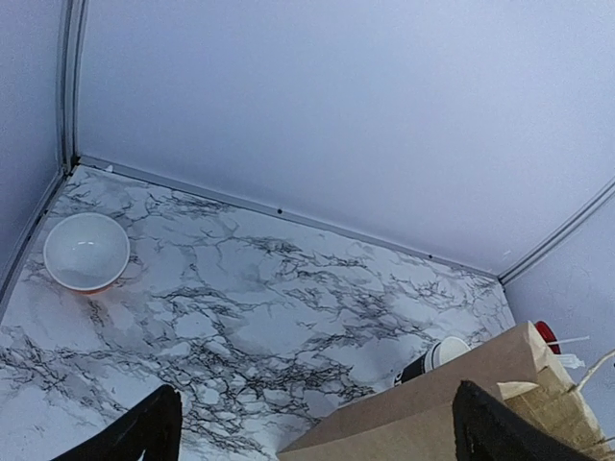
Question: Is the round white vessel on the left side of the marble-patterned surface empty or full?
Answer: Empty

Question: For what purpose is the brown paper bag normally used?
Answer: Carrying goods

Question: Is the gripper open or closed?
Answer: The gripper is open.

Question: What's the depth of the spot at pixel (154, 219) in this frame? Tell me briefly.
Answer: I'd estimate 479 millimetres.

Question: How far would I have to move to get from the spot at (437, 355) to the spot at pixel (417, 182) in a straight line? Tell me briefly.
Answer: Best guess: 350 millimetres.

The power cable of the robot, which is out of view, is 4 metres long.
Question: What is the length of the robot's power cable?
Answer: 4 metres

